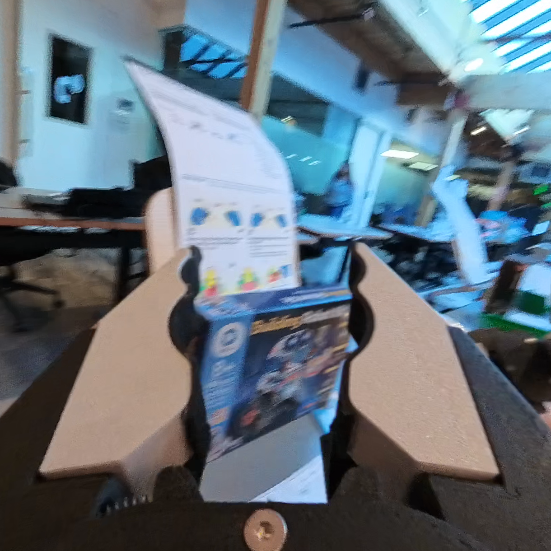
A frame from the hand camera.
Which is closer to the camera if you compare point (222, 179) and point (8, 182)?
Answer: point (222, 179)
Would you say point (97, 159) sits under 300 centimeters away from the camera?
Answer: No.
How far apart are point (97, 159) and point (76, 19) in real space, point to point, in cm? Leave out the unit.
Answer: 137
